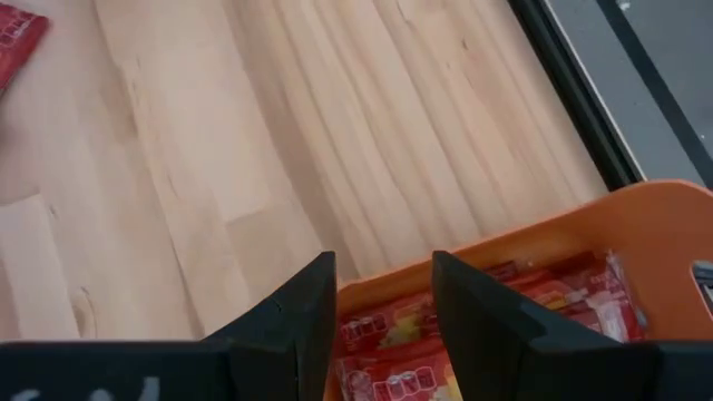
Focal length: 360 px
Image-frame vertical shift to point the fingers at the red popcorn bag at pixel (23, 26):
Up
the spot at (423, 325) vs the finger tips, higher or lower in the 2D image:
Lower
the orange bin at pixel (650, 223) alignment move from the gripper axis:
Right 19.3 centimeters; down 4.4 centimeters
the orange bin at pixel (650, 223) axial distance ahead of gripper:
12.9 centimeters
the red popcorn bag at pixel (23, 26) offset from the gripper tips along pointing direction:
27.2 centimeters
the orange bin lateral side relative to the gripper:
Right
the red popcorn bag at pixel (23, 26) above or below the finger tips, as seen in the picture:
Above
